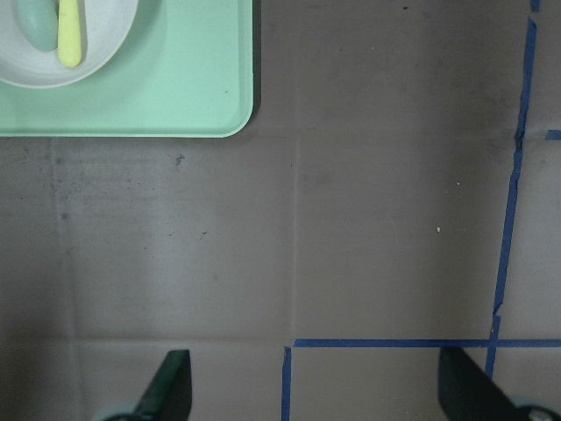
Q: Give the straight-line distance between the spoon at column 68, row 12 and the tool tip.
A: 39 centimeters
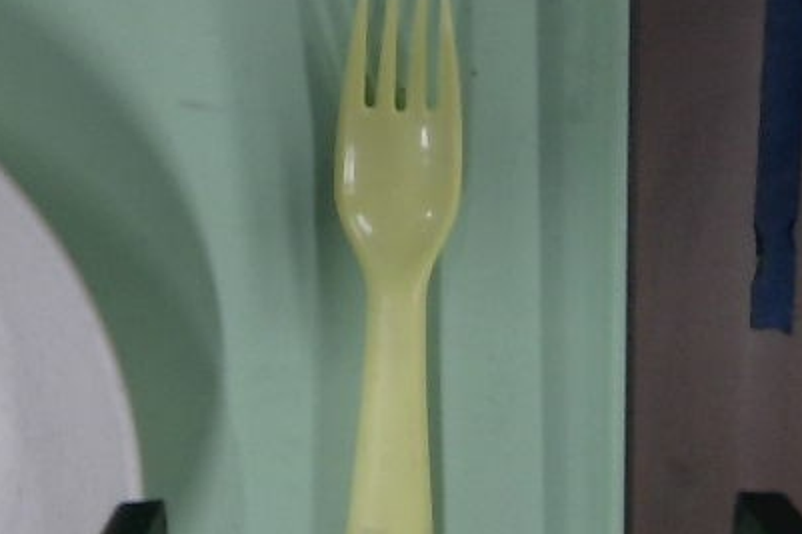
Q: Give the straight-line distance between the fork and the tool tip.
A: 8 centimeters
